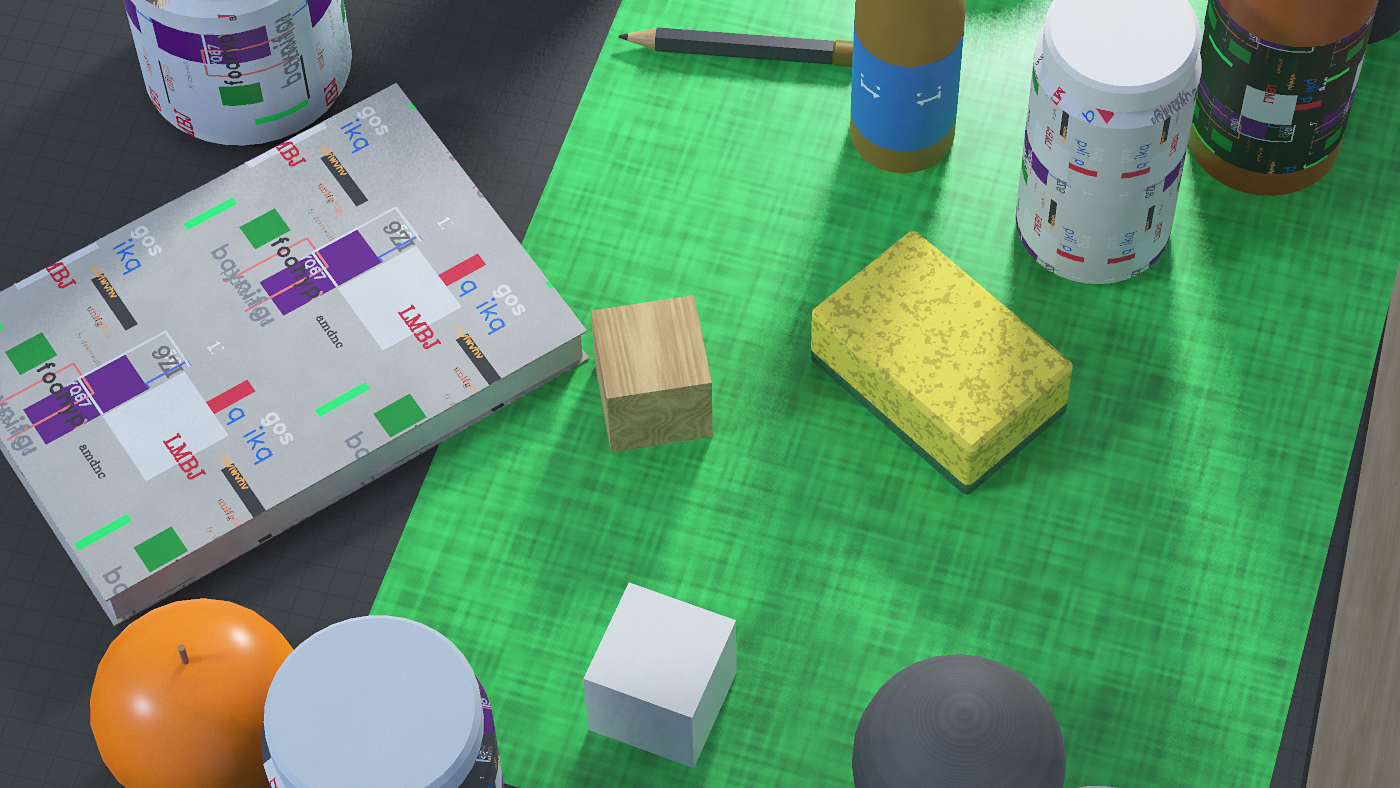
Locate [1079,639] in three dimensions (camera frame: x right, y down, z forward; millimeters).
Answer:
(139, 90, 1225)

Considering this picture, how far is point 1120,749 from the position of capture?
120.2cm

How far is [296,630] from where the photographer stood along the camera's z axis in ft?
4.04

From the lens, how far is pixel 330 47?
4.344ft

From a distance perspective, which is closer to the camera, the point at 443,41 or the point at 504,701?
the point at 504,701

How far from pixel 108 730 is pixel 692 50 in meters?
0.39

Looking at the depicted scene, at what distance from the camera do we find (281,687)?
1073 mm

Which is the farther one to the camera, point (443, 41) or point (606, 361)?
point (443, 41)

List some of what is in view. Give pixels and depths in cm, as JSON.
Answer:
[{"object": "pencil", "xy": [745, 45], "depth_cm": 135.7}, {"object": "cube", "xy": [661, 674], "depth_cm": 117.4}]

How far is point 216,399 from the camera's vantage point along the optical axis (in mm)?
1259

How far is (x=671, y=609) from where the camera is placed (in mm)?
1187

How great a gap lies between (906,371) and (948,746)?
17.6cm

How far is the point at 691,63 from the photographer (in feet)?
4.48

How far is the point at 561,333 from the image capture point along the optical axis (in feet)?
4.18

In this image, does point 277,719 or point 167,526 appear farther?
point 167,526

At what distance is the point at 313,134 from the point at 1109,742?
39.6 cm

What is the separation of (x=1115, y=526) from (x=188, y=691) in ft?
1.15

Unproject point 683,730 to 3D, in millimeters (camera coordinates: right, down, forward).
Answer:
(-6, 118, 1176)
